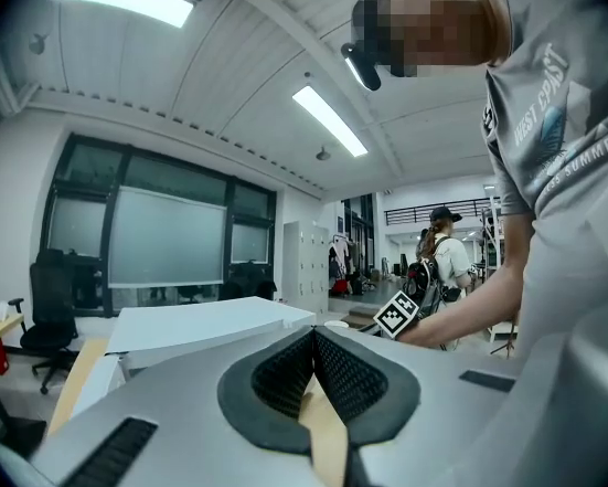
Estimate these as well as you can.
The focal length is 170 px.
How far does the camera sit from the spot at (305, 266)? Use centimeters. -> 292.7cm
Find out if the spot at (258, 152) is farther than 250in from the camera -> No
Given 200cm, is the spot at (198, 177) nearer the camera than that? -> No
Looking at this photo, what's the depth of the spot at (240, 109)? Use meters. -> 1.662m
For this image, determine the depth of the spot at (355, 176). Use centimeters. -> 330.7cm
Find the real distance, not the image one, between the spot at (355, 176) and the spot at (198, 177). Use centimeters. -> 301.0cm
